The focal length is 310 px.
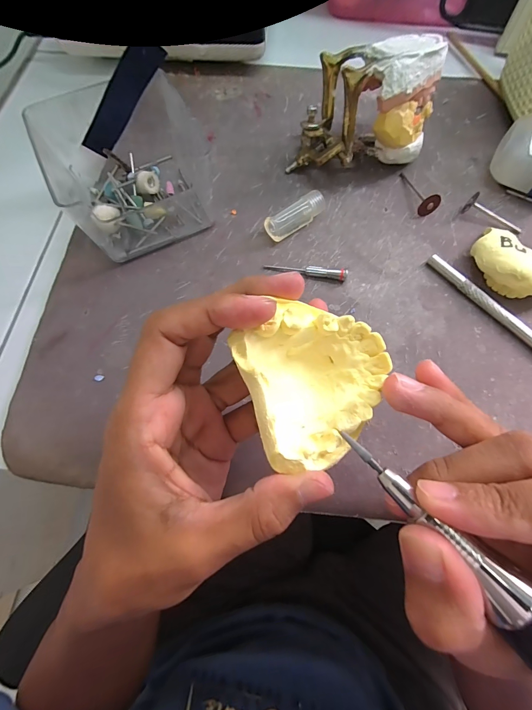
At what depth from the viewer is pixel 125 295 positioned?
0.23m

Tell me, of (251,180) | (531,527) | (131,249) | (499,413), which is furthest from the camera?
(251,180)

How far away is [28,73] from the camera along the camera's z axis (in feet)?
1.05

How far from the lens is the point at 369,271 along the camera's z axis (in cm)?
23.0

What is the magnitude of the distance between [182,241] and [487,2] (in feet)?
1.26

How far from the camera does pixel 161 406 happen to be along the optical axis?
0.12 metres

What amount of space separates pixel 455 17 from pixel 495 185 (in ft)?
0.70

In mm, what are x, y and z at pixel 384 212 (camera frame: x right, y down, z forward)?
(95, -115, 250)

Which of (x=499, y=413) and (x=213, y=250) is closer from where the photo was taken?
(x=499, y=413)

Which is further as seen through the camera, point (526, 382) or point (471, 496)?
point (526, 382)

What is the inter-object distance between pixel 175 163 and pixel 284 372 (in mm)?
225

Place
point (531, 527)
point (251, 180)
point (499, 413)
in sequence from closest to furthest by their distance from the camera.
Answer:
point (531, 527), point (499, 413), point (251, 180)

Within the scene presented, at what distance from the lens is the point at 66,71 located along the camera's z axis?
13.02 inches

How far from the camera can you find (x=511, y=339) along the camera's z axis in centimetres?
21.1

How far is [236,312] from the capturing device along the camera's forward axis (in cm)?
11.3

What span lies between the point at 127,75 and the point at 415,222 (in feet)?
0.75

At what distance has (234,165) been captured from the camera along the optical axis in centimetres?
26.8

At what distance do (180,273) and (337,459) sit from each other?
0.17m

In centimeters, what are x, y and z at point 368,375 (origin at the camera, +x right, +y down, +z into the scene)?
(4.4, 0.9, 13.2)

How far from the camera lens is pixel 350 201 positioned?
0.827 ft

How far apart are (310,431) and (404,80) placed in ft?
0.76

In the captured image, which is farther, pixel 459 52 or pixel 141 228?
pixel 459 52

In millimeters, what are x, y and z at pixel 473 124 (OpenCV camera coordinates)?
(188, -209, 282)
